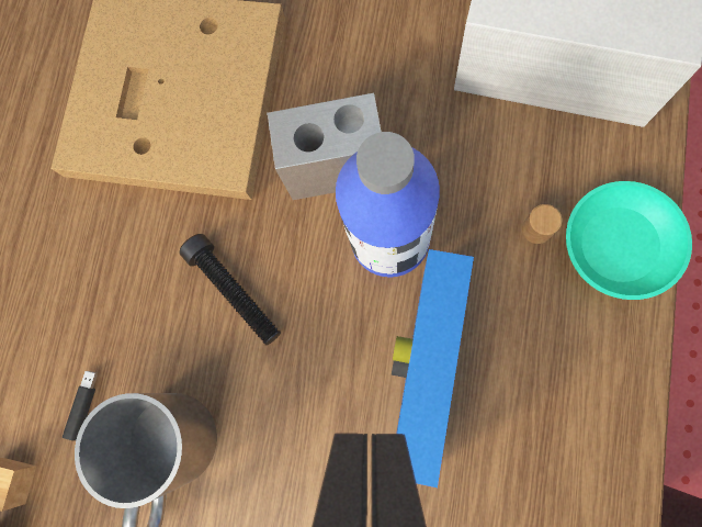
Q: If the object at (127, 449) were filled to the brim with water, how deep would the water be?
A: 8 centimetres
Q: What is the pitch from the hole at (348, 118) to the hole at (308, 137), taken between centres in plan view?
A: 3 centimetres
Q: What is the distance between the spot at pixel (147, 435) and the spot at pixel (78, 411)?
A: 6 centimetres
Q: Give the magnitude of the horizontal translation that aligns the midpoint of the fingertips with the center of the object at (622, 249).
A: 21 centimetres
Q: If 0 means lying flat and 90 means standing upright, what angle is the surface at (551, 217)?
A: 0°
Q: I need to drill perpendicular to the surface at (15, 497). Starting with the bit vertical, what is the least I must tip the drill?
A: 90°
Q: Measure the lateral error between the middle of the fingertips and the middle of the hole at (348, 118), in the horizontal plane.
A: 20 centimetres
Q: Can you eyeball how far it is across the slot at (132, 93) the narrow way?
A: 2 centimetres
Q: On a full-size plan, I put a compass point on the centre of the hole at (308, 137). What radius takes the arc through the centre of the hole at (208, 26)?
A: 16 centimetres
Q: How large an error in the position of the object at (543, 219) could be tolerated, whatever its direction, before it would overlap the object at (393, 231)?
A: 7 centimetres
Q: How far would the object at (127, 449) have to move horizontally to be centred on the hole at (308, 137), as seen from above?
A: 24 centimetres
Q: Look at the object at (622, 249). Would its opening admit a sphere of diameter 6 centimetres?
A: yes
